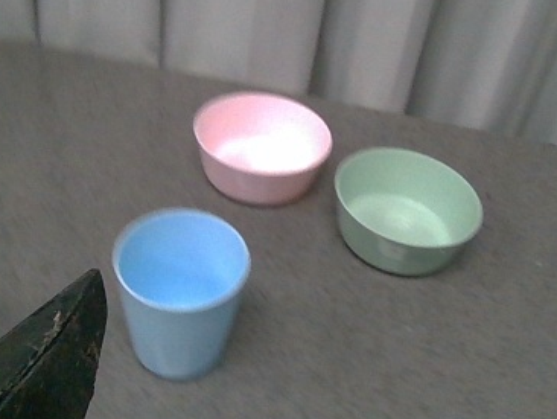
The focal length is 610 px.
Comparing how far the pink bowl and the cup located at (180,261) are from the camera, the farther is the pink bowl.
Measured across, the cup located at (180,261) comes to 6.4 cm.
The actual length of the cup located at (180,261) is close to 10.4 cm.
